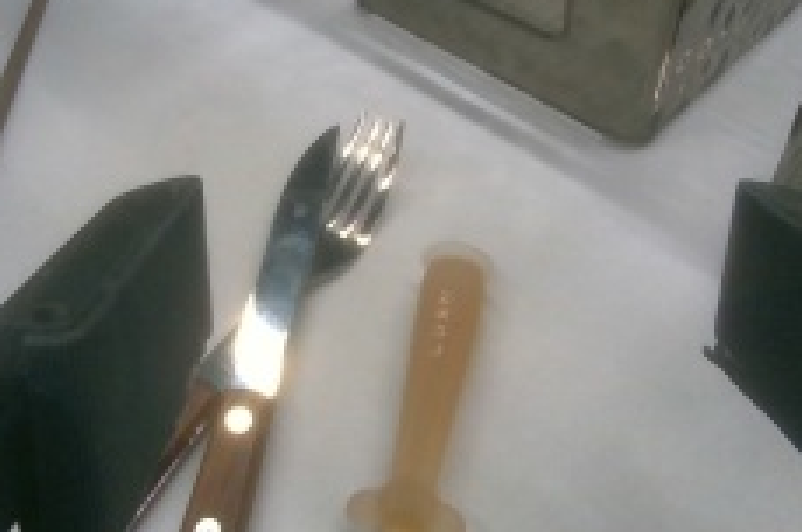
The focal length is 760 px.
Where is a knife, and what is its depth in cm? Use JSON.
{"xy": [222, 495], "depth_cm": 17.9}
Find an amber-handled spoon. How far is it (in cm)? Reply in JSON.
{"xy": [397, 512], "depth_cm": 17.3}
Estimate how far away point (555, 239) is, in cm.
24.1
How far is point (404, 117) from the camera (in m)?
0.29
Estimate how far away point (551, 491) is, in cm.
18.5
